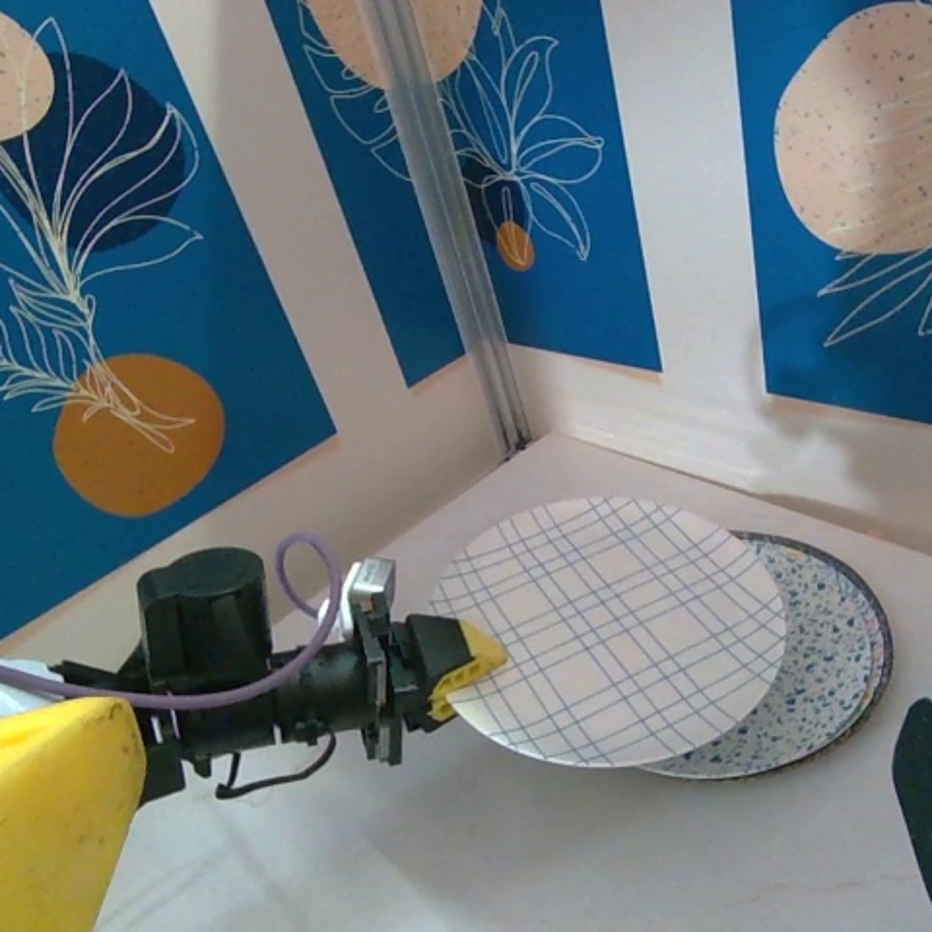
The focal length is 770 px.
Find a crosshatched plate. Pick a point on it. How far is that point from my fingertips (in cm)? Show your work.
Where the fingertips would meet: at (521, 738), depth ≈ 9.4 cm
Crosshatched plate: at (608, 626), depth ≈ 53.8 cm
Ahead = object depth − fingertip depth = 53.8 − 9.4 = 44.4 cm
Right of the fingertips ≈ 6.8 cm
Down from the fingertips ≈ 7.9 cm
Straight-line distance = √(ahead² + right² + down²) = √(44.4² + 6.8² + 7.9²) = 45.6 cm
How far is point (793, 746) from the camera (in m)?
0.526
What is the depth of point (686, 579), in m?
0.565
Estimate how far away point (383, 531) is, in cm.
97.6
